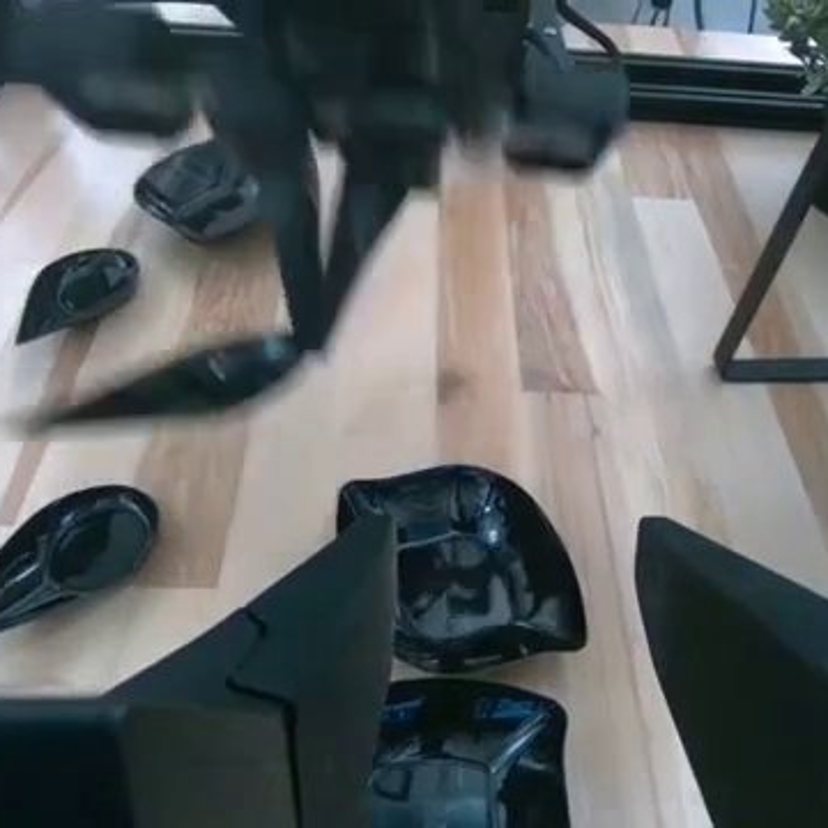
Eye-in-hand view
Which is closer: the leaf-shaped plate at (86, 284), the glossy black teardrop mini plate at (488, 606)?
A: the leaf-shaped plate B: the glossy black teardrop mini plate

B

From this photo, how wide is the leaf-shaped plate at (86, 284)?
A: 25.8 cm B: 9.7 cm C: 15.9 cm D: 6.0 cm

D

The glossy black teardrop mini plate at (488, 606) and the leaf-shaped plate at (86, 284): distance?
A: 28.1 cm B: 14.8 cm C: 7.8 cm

A

